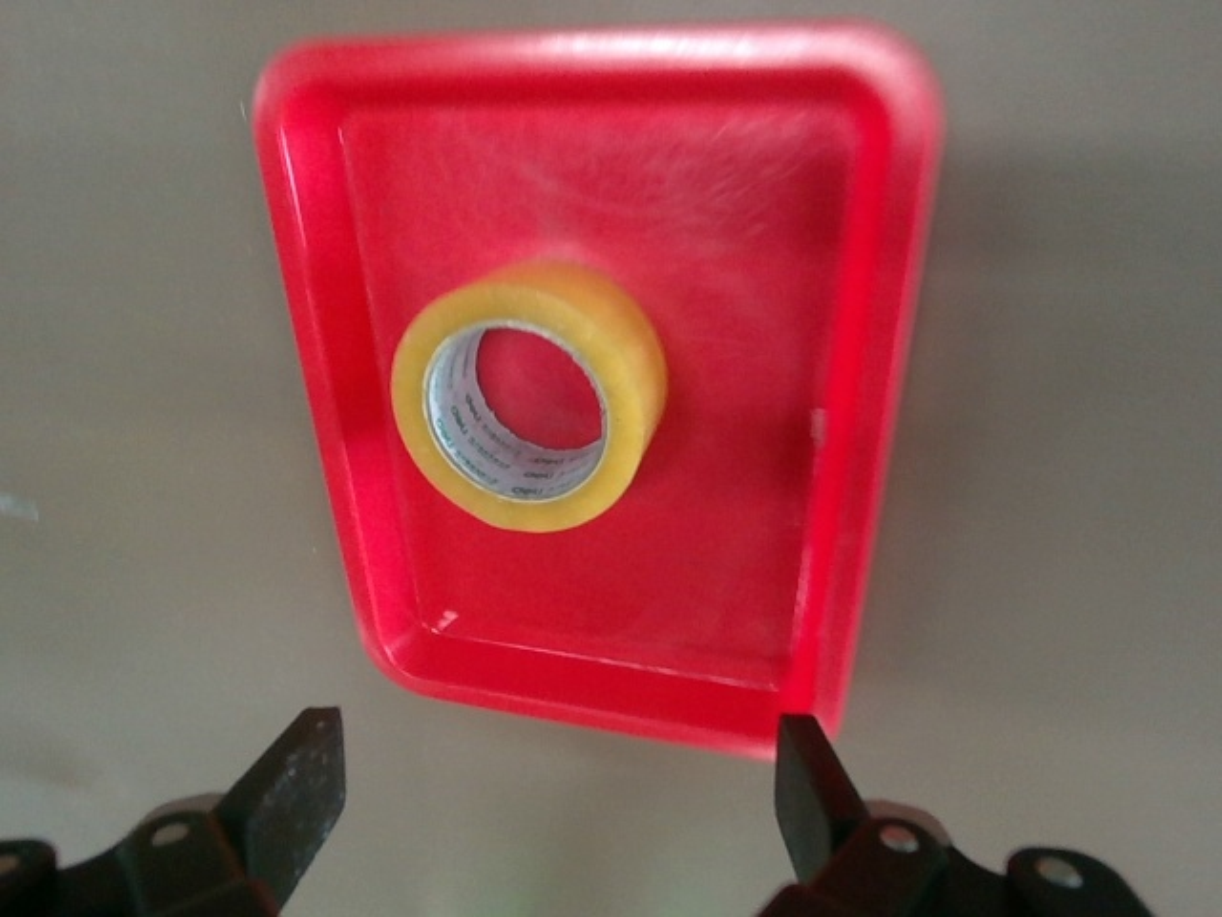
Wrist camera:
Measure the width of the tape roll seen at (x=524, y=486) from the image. Roughly 12 centimeters
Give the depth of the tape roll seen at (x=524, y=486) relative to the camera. Roughly 34 centimeters
